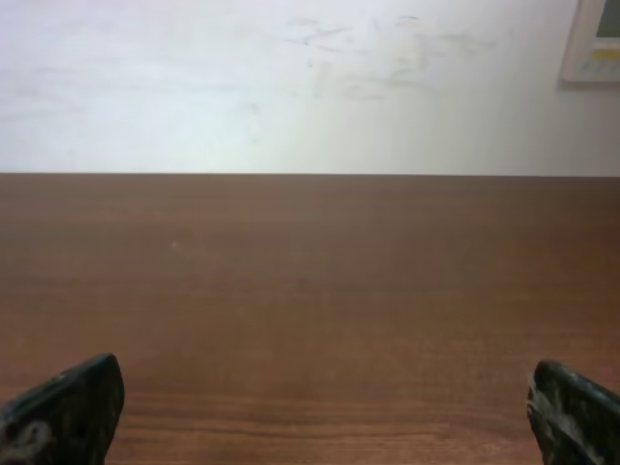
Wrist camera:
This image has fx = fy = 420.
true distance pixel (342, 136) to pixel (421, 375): 38.0 cm
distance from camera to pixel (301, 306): 37.1 cm
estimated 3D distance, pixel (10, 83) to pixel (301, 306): 51.4 cm
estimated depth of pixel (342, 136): 59.5 cm
